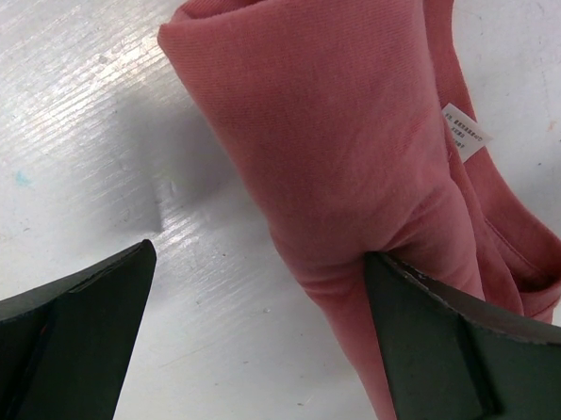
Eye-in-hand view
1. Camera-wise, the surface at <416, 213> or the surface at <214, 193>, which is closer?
The surface at <416, 213>.
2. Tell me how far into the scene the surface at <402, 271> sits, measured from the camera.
Roughly 0.114 m.
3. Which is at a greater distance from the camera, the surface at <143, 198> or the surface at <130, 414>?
The surface at <130, 414>.
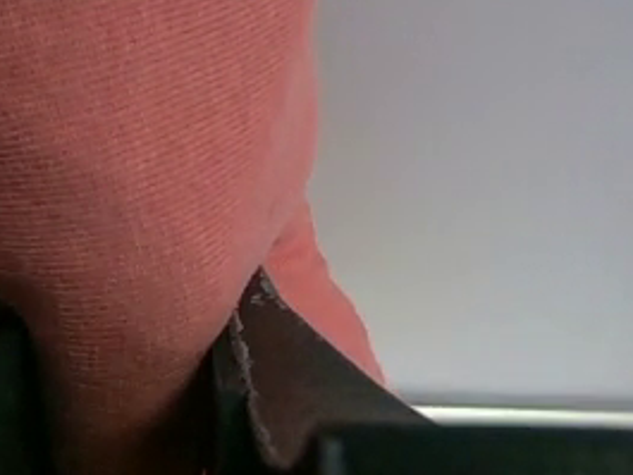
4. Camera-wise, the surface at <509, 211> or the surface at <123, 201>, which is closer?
The surface at <123, 201>.
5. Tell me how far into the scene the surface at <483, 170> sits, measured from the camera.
Roughly 0.275 m.
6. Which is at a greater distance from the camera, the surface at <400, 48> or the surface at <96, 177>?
The surface at <400, 48>.
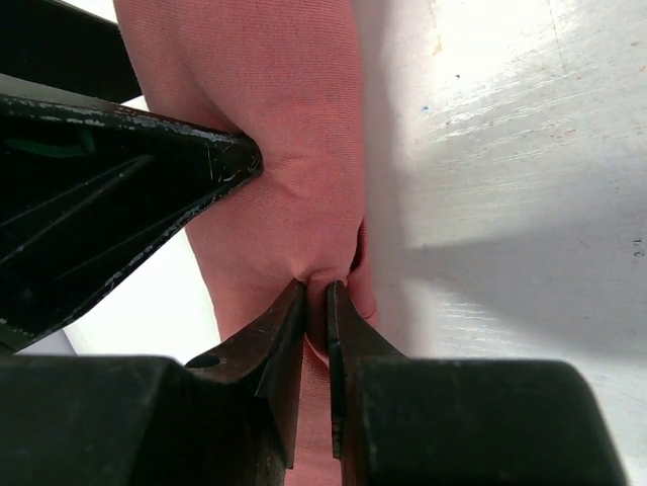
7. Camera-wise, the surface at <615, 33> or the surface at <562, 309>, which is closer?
The surface at <615, 33>.
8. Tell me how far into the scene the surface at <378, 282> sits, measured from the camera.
Roughly 0.167 m.
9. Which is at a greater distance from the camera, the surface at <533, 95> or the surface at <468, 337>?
The surface at <468, 337>.
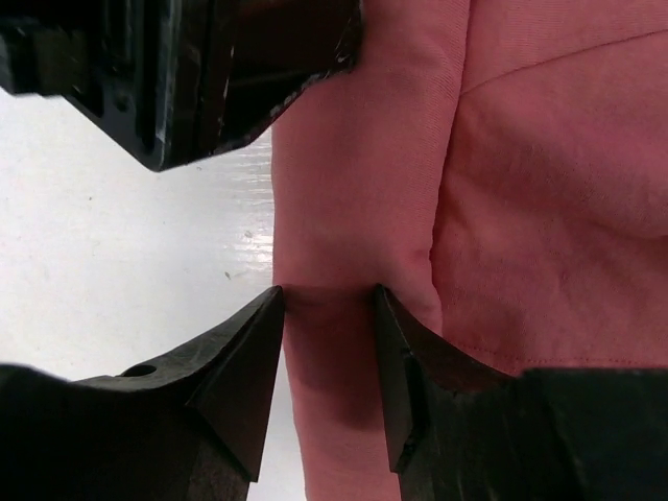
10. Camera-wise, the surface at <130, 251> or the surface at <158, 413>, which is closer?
The surface at <158, 413>.
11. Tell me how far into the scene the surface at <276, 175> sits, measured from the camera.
Roughly 0.146 m.
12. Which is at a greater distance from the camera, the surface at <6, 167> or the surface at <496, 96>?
The surface at <6, 167>.
